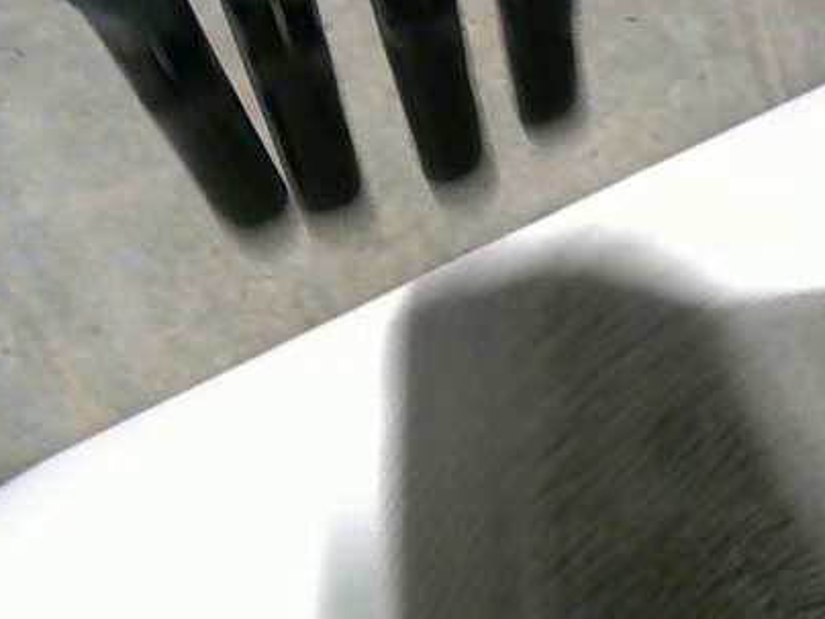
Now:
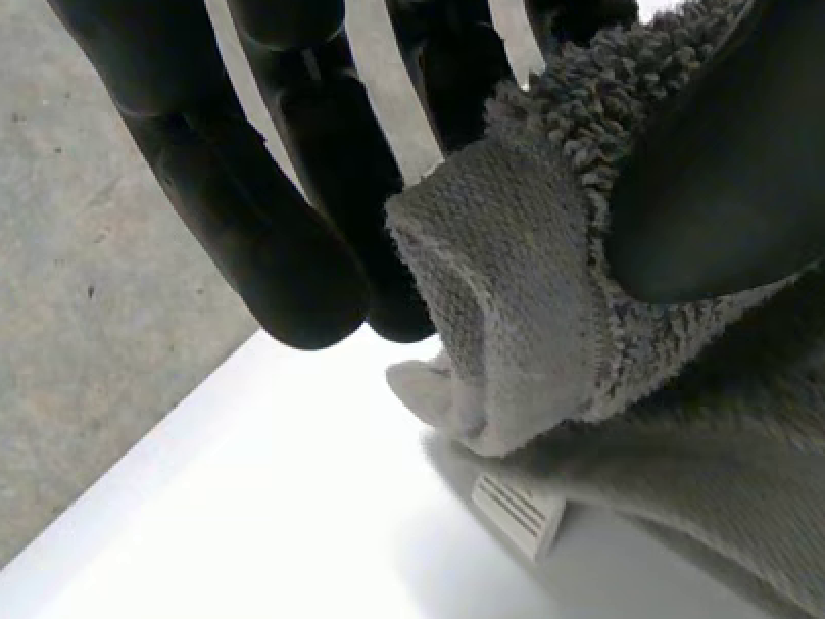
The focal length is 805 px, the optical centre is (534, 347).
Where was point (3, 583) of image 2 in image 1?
[237, 381]
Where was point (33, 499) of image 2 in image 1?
[291, 302]
